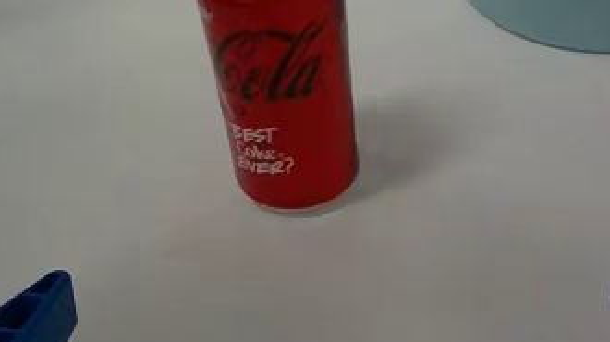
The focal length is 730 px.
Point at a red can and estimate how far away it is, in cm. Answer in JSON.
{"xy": [272, 13], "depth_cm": 23.4}
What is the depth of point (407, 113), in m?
0.34
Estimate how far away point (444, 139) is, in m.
0.32
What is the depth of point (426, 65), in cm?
36.8
